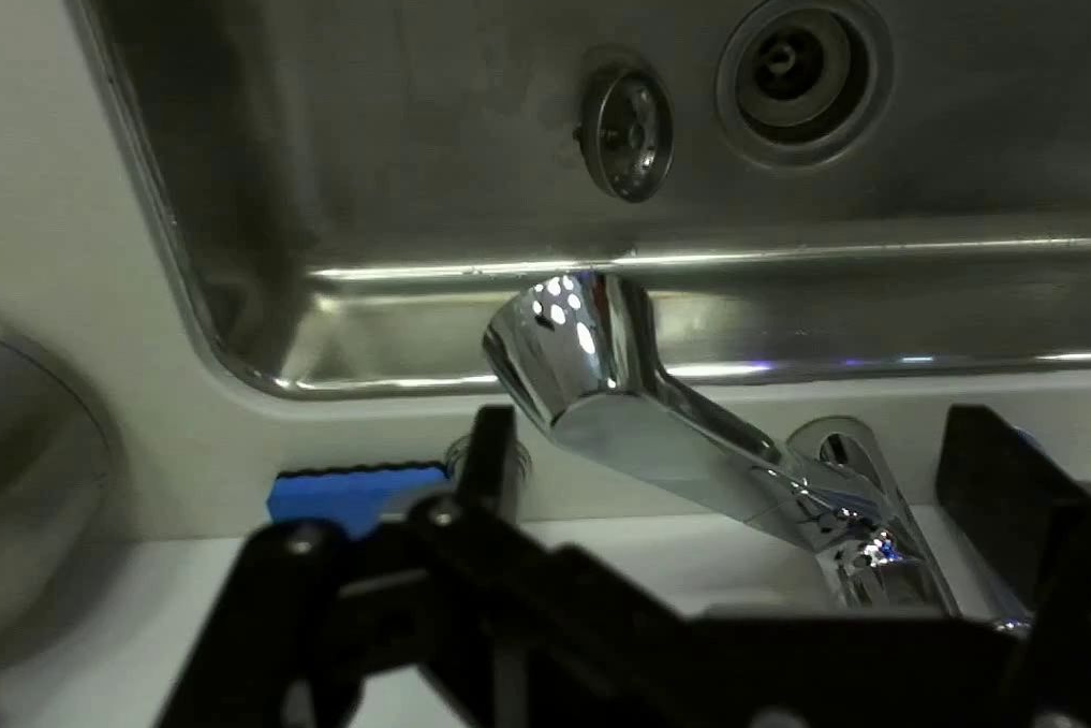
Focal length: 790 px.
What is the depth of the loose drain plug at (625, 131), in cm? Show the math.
Actual size ≈ 8.2 cm
Endpoints: (613, 195), (638, 67)
Size in the image = sqrt((638 - 613)^2 + (195 - 67)^2) = 130 px
Depth = focal length * actual size / size in the image = 790 * 8.2 / 130 = 49.8 cm
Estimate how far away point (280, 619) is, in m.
0.092
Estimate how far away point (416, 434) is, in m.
0.474
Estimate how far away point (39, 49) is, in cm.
35.6
